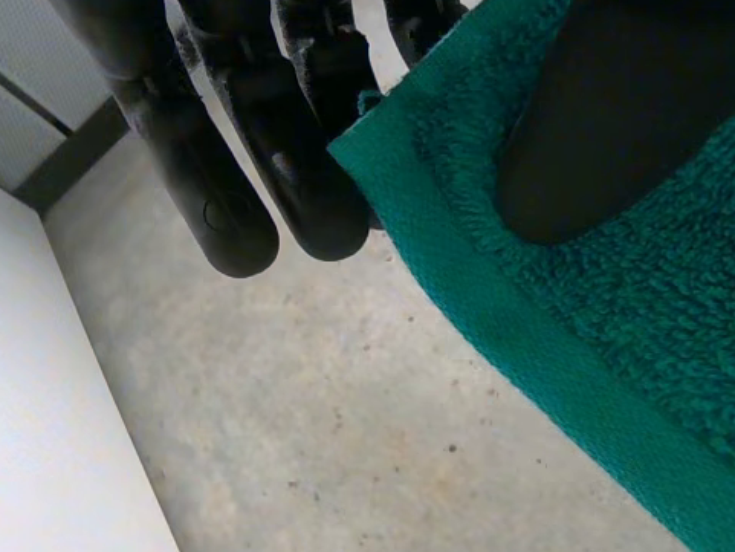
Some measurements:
Quick one: depth of the spot at (60, 335)? Tell me briefly. Measured from the camera, the spot at (60, 335) is 91.3 centimetres away.
Less than 200 centimetres from the camera: is that where the spot at (109, 393) is? Yes
How far away from the viewer does the spot at (359, 320) sit? Tell me briefly. The spot at (359, 320) is at a depth of 72.4 centimetres.
Guess how far the spot at (627, 551) is from the lens. Tell me briefly. Seen from the camera, the spot at (627, 551) lies at a depth of 46.8 centimetres.
What is the Euclidean distance between the spot at (359, 320) and the spot at (627, 551)? Tell me briefly. The estimated distance from the spot at (627, 551) to the spot at (359, 320) is 37.4 centimetres.
Range to the spot at (20, 298)? Tell me briefly. The camera sees the spot at (20, 298) at a depth of 91.0 centimetres.
How much extra depth does the spot at (34, 390) have over the spot at (414, 477)? Tell me briefly. The extra depth of the spot at (34, 390) over the spot at (414, 477) is 14.1 centimetres.
